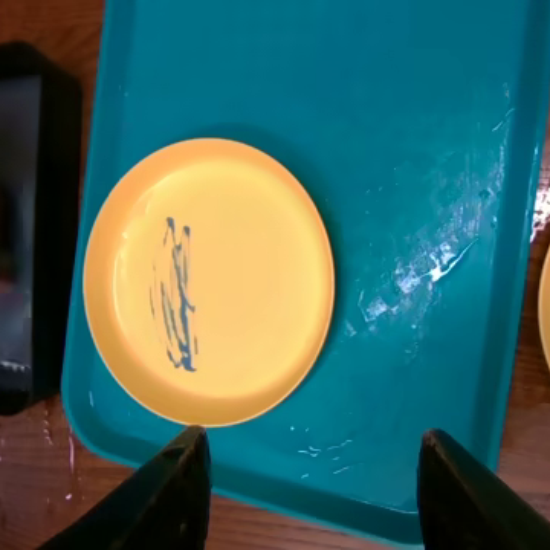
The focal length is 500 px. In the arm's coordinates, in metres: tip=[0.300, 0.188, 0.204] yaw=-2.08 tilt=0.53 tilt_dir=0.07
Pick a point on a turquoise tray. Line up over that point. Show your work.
Turquoise tray: at (385, 92)
Where the gripper would land: (420, 337)
Gap right in the image: about -0.021 m
Gap up in the image: about 0.149 m
Image right, in the arm's axes = (cos(yaw), sin(yaw)) = (cos(-2.08), sin(-2.08)) = (-0.487, -0.873)
Image up, in the arm's axes = (-sin(yaw), cos(yaw)) = (0.873, -0.487)
Move = gap right * image right + gap up * image up = -0.021 * (-0.487, -0.873) + 0.149 * (0.873, -0.487) = (0.140, -0.054) m
Target = tip + move = (0.300, 0.188) + (0.140, -0.054) = (0.440, 0.134) m
Distance to move = sqrt(0.140^2 + (-0.054)^2) = 0.150 m
Already lined up (within 0.02 m)? 0.150 >= 0.02, so no
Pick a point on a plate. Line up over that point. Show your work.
Plate: at (210, 272)
Where the gripper would land: (420, 337)
Gap right in the image: about -0.139 m
Gap up in the image: about 0.038 m
Image right, in the arm's axes = (cos(yaw), sin(yaw)) = (cos(-2.08), sin(-2.08)) = (-0.487, -0.873)
Image up, in the arm's axes = (-sin(yaw), cos(yaw)) = (0.873, -0.487)
Move = gap right * image right + gap up * image up = -0.139 * (-0.487, -0.873) + 0.038 * (0.873, -0.487) = (0.101, 0.103) m
Target = tip + move = (0.300, 0.188) + (0.101, 0.103) = (0.401, 0.291) m
Distance to move = sqrt(0.101^2 + 0.103^2) = 0.144 m
Already lined up (within 0.02 m)? 0.144 >= 0.02, so no
